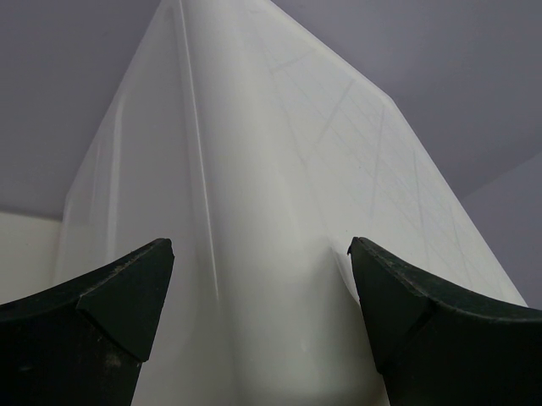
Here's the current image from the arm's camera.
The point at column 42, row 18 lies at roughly 32 cm from the camera.
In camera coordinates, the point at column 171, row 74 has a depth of 24 cm.
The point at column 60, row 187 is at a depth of 51 cm.
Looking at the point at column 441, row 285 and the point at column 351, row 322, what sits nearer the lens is the point at column 441, row 285.
